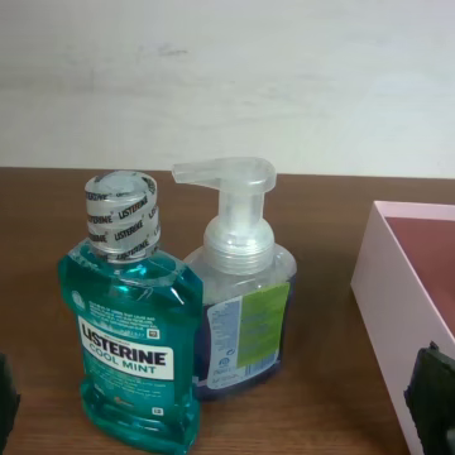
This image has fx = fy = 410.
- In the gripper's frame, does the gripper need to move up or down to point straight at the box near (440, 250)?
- Down
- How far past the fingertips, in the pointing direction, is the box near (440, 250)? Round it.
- Approximately 25 cm
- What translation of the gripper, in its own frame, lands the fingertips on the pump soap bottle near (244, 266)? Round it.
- Right 2 cm, down 5 cm, forward 13 cm
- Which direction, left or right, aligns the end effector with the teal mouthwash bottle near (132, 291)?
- Left
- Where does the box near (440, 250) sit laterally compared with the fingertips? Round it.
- Right 20 cm
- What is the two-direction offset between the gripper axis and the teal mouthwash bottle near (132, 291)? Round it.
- Left 4 cm, down 4 cm
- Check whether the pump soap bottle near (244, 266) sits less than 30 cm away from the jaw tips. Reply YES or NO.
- YES
